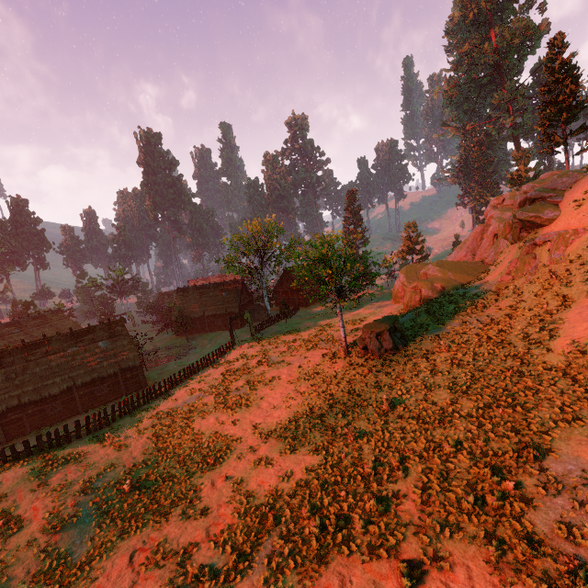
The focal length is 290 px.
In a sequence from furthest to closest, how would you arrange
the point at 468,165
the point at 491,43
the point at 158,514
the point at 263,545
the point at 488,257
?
1. the point at 468,165
2. the point at 491,43
3. the point at 488,257
4. the point at 158,514
5. the point at 263,545

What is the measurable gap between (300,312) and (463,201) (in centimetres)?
5568

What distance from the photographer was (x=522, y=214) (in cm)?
2388

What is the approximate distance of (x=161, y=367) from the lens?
131 ft

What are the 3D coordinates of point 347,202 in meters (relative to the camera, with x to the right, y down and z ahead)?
(13.09, -22.27, 71.62)

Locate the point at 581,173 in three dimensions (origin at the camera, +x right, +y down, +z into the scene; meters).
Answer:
(22.31, -9.39, 22.84)

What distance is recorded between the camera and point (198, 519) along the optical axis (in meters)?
13.2

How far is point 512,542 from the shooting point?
8.62 metres

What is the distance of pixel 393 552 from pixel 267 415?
11.9 metres

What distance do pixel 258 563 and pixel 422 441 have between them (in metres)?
7.92

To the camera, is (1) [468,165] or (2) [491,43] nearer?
(2) [491,43]

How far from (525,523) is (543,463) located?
2298mm

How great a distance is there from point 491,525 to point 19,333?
57.0 m

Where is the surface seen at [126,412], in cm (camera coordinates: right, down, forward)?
(-1322, 938, 2319)

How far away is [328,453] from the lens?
14742 millimetres

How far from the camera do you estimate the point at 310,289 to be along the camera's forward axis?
2339 inches

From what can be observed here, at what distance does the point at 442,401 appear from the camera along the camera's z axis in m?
14.9

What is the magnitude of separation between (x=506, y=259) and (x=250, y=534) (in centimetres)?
2845

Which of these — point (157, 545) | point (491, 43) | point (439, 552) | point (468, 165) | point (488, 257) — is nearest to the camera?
point (439, 552)

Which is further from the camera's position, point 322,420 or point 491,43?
point 491,43

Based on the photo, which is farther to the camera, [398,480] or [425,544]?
[398,480]

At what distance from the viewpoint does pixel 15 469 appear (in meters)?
16.8

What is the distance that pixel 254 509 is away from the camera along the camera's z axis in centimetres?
1276
